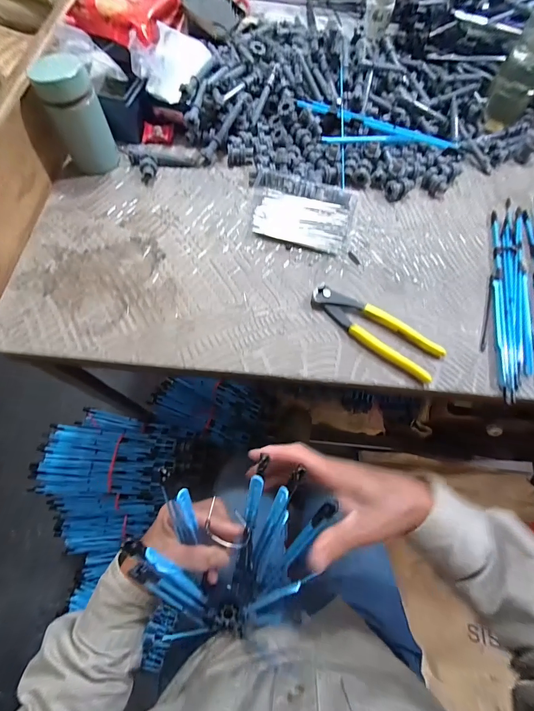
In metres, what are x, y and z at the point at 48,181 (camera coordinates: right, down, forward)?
(-0.303, -0.241, 0.444)

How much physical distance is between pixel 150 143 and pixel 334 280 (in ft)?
1.171

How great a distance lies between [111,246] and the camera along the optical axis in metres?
0.418

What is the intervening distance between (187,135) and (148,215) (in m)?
0.150

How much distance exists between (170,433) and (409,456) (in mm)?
664

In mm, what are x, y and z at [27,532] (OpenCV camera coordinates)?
(-704, 521, 944)

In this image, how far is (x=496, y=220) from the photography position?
45.8 centimetres

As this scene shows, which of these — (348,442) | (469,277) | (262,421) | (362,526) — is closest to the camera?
(362,526)

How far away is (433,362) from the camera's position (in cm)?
37.8

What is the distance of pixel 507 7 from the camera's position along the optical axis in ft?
1.554

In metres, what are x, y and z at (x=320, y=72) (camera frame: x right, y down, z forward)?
(0.080, -0.424, 0.481)

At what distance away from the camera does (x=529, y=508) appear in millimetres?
753

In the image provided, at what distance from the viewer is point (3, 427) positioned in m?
1.051

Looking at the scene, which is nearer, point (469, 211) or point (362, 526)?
point (362, 526)

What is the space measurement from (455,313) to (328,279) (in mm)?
166

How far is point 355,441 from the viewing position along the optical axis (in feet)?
3.269

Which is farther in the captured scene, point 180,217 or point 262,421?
point 262,421

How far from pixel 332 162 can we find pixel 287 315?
0.252 meters

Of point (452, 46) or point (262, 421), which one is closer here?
point (452, 46)

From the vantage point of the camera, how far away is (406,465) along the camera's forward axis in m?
0.923

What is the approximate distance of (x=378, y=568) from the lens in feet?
1.563

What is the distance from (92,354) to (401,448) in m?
0.901

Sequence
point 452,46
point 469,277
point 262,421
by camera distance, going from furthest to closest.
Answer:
point 262,421
point 452,46
point 469,277
